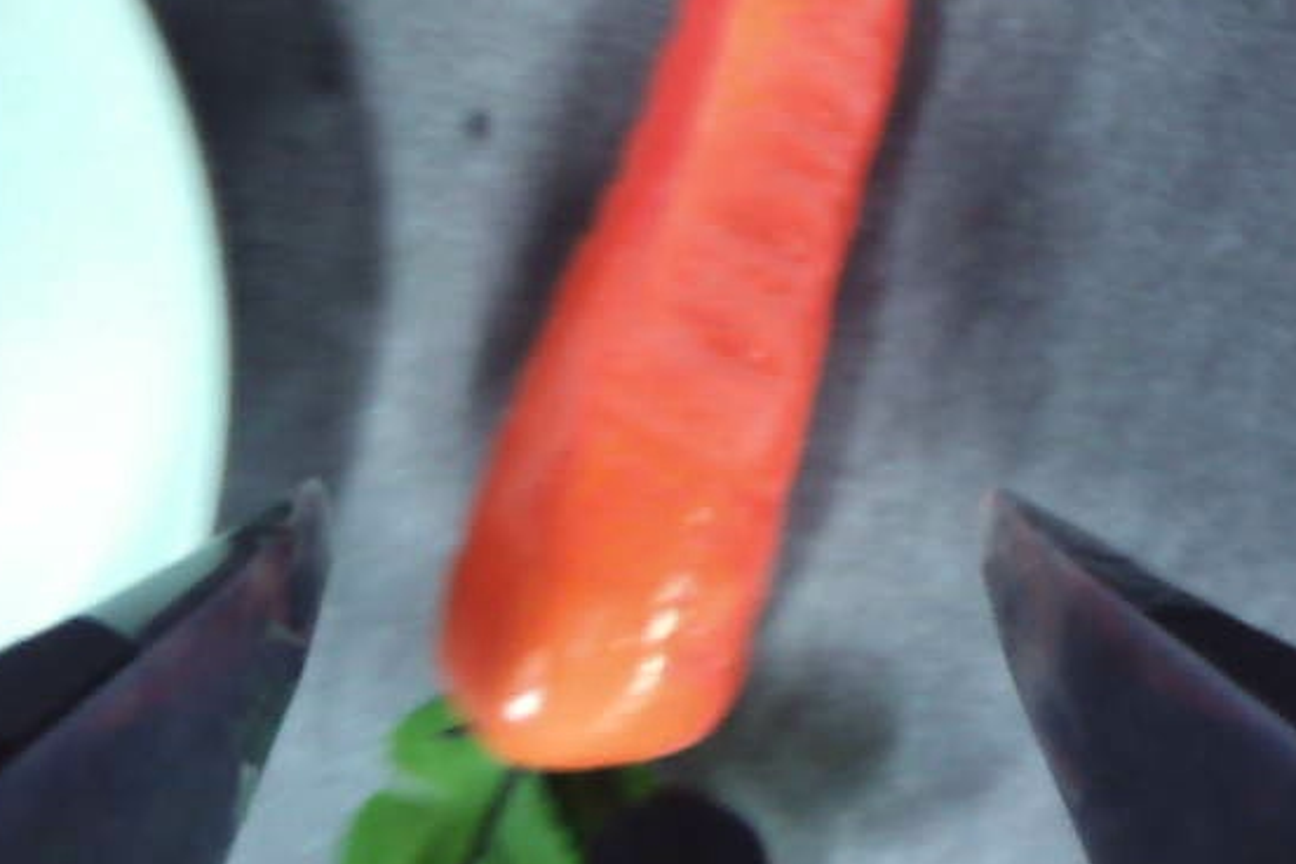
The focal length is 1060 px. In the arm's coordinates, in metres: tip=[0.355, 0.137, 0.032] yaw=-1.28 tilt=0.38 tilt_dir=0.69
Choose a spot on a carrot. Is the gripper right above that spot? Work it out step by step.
Carrot: at (700, 322)
Where the gripper would land: (658, 520)
Gap right in the picture: about 0.006 m
Gap up in the picture: about 0.025 m
Picture right, in the arm's axes = (cos(yaw), sin(yaw)) = (cos(-1.28), sin(-1.28)) = (0.287, -0.958)
Picture up, in the arm's axes = (-sin(yaw), cos(yaw)) = (0.958, 0.287)
Move = gap right * picture right + gap up * picture up = 0.006 * (0.287, -0.958) + 0.025 * (0.958, 0.287) = (0.026, 0.001) m
Target = tip + move = (0.355, 0.137) + (0.026, 0.001) = (0.381, 0.138) m
Length of the move = sqrt(0.026^2 + 0.001^2) = 0.026 m
Lined up (within 0.02 m)? 0.026 >= 0.02, so no
